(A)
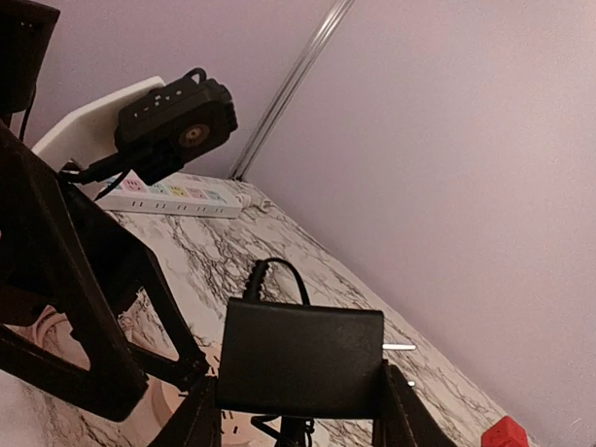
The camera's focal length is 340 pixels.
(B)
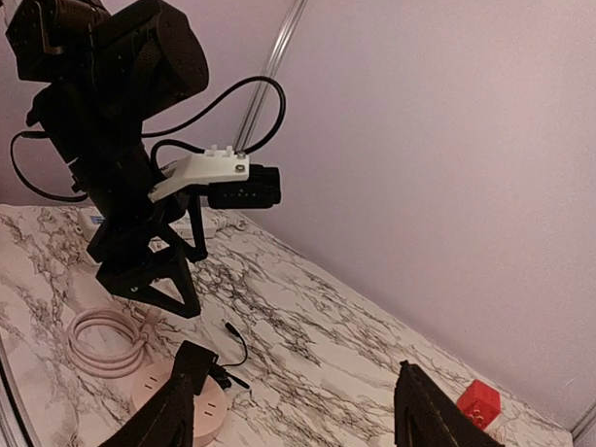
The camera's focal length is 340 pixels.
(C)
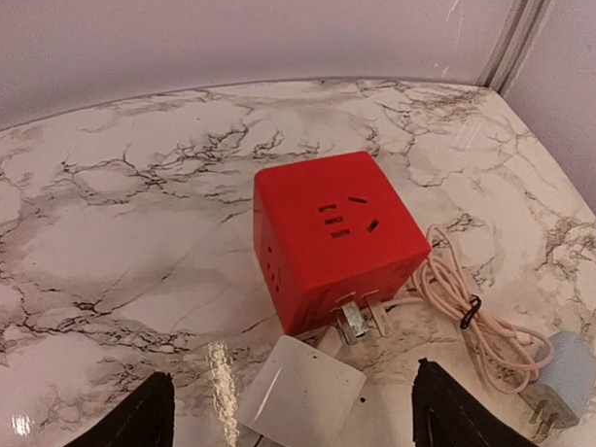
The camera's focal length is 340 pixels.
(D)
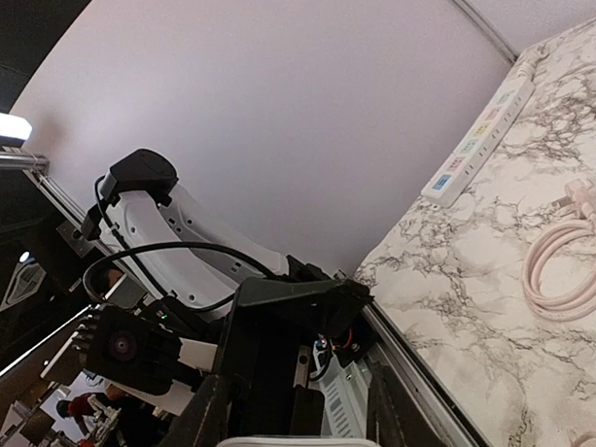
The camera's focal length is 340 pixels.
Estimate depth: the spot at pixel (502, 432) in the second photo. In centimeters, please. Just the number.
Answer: 44
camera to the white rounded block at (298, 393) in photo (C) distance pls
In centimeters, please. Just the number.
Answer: 12
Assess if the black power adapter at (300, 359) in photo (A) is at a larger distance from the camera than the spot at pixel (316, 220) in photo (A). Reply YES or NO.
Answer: NO.
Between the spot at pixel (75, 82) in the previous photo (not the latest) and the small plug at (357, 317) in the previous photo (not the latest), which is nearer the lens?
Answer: small plug at (357, 317) in the previous photo (not the latest)
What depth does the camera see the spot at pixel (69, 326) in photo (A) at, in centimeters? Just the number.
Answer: 24
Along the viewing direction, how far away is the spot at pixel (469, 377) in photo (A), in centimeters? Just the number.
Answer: 62
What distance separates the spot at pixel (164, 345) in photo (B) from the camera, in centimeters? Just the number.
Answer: 39
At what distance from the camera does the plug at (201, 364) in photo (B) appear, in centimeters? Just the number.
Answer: 29
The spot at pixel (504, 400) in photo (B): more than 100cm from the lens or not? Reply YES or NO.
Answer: NO.
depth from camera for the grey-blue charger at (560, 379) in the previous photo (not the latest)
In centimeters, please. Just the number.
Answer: 13
